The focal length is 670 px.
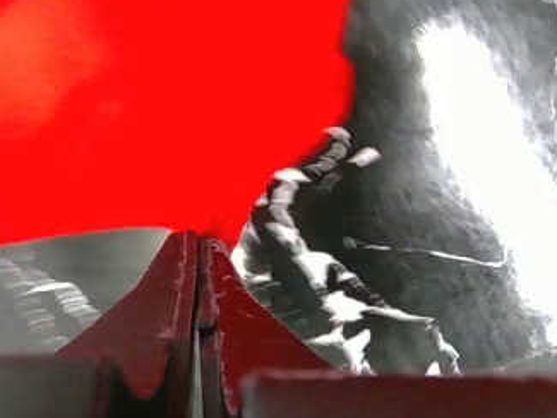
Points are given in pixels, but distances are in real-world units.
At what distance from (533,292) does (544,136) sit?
0.128ft

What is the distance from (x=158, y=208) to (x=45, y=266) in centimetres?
5.0

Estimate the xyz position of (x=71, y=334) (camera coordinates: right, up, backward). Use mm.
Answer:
(-28, -17, -90)

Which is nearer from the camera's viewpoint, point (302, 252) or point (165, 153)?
point (165, 153)

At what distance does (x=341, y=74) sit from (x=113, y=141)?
0.196ft

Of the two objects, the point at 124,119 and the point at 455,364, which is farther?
the point at 455,364

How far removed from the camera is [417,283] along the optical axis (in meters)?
0.18

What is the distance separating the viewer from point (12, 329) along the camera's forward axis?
19.4cm

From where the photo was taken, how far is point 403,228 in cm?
17.6

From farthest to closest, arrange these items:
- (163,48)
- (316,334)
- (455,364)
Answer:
(455,364), (163,48), (316,334)

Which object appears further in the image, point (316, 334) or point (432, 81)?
point (432, 81)

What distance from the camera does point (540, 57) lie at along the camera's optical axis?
16.6 centimetres

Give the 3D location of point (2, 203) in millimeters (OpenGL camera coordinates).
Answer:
(-71, 1, -165)

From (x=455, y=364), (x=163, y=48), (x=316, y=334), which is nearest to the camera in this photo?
(x=316, y=334)

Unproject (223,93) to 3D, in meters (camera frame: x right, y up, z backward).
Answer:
(-0.013, 0.028, -0.159)

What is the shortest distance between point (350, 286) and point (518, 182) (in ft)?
0.16

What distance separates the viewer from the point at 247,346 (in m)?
0.09

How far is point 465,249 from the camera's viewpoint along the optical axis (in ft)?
0.57

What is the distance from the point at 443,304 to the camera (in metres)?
0.18

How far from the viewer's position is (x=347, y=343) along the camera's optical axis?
0.598 feet

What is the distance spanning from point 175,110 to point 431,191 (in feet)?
0.22

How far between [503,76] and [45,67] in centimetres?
11.3

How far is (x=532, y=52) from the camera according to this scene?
0.17 meters
